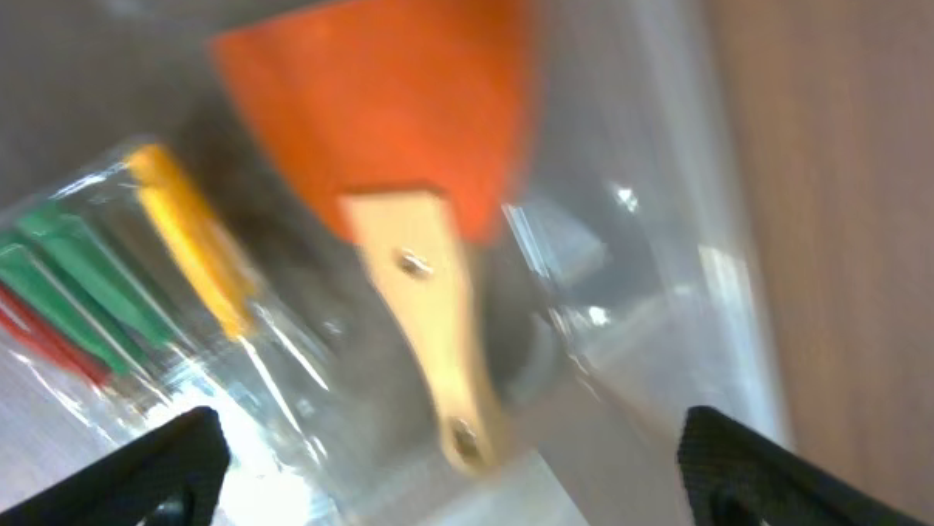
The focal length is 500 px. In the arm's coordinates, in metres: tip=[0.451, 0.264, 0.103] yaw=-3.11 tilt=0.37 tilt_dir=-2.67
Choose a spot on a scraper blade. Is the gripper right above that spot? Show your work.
Scraper blade: at (390, 110)
Where the gripper would land: (354, 267)
Gap right in the picture: about 0.007 m
Gap up in the picture: about 0.058 m
Picture right, in the arm's axes = (cos(yaw), sin(yaw)) = (cos(-3.11), sin(-3.11)) = (-1.000, -0.032)
Picture up, in the arm's axes = (-sin(yaw), cos(yaw)) = (0.032, -1.000)
Move = gap right * picture right + gap up * picture up = 0.007 * (-1.000, -0.032) + 0.058 * (0.032, -1.000) = (-0.005, -0.058) m
Target = tip + move = (0.451, 0.264) + (-0.005, -0.058) = (0.446, 0.206) m
Distance to move = sqrt((-0.005)^2 + (-0.058)^2) = 0.058 m
Lined up (within 0.02 m)? 0.058 >= 0.02, so no
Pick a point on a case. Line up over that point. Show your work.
Case: at (88, 286)
Where the gripper would land: (354, 267)
Gap right in the picture: about -0.088 m
Gap up in the picture: about 0.002 m
Picture right, in the arm's axes = (cos(yaw), sin(yaw)) = (cos(-3.11), sin(-3.11)) = (-1.000, -0.032)
Picture up, in the arm's axes = (-sin(yaw), cos(yaw)) = (0.032, -1.000)
Move = gap right * picture right + gap up * picture up = -0.088 * (-1.000, -0.032) + 0.002 * (0.032, -1.000) = (0.088, 0.001) m
Target = tip + move = (0.451, 0.264) + (0.088, 0.001) = (0.539, 0.265) m
Distance to move = sqrt(0.088^2 + 0.001^2) = 0.088 m
Lined up to begin with (within 0.02 m)? 0.088 >= 0.02, so no
